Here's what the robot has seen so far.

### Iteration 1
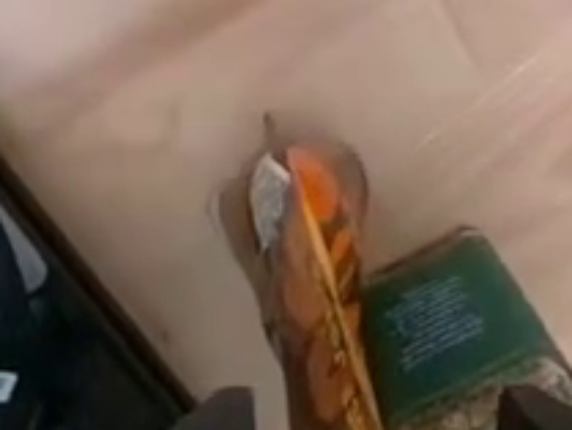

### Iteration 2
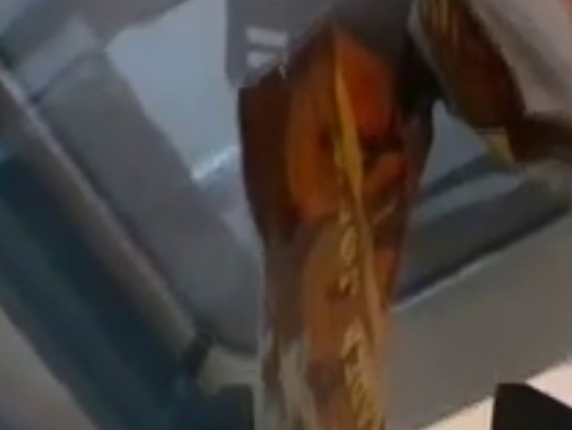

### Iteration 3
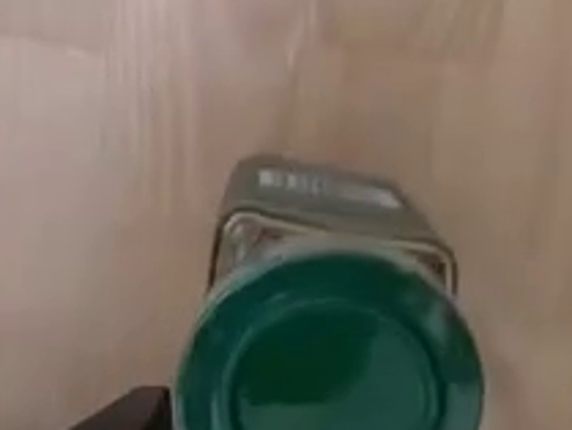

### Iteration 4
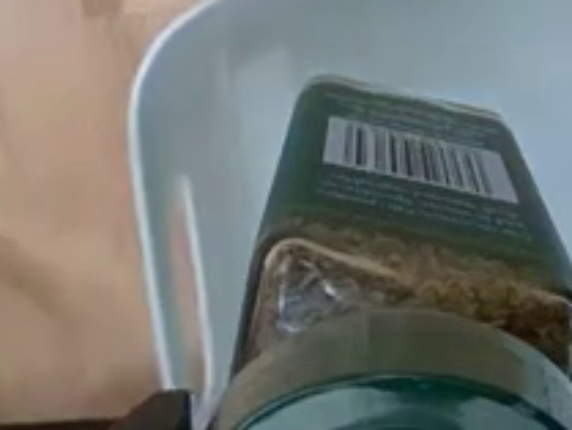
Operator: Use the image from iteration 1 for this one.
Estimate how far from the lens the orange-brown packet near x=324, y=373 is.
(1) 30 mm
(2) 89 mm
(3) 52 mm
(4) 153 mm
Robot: (4)
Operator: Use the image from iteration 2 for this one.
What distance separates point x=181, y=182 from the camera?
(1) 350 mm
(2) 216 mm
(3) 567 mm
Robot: (2)
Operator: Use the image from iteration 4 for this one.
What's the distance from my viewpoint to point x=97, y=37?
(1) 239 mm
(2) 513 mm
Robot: (1)
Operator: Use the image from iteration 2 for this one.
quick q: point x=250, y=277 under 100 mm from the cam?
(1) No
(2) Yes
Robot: (1)
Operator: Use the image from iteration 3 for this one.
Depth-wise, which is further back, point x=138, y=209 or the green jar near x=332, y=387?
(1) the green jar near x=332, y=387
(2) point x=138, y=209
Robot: (2)
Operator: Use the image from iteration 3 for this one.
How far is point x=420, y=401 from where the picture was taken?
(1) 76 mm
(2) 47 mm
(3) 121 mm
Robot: (3)
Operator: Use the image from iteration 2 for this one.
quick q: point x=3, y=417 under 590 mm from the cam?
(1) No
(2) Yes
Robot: (2)
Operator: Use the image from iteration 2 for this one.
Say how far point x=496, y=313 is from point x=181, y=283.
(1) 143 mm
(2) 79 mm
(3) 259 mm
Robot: (2)
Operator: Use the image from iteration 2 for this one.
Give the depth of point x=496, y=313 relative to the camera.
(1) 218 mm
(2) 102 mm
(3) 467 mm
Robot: (1)
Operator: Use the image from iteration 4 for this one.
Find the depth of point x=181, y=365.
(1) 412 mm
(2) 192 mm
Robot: (2)
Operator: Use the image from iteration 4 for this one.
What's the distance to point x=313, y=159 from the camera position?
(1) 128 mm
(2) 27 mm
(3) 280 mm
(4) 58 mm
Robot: (1)
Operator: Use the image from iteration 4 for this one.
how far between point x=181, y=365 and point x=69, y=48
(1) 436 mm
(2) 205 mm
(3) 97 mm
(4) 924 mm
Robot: (3)
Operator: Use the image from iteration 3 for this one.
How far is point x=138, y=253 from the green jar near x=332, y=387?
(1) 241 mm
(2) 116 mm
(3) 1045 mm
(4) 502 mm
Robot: (2)
